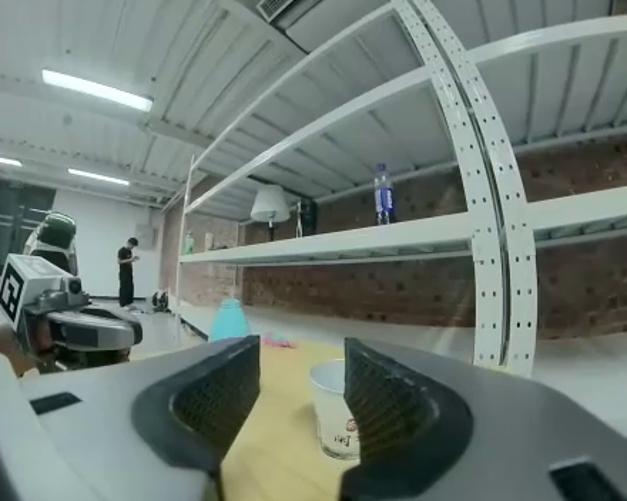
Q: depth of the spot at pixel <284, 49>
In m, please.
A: From where the picture was taken, the spot at pixel <284, 49> is about 1.30 metres away.
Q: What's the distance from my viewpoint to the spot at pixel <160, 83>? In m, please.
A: From the lens, the spot at pixel <160, 83> is about 1.58 metres away.
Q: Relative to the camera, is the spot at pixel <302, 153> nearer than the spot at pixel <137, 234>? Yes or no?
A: Yes
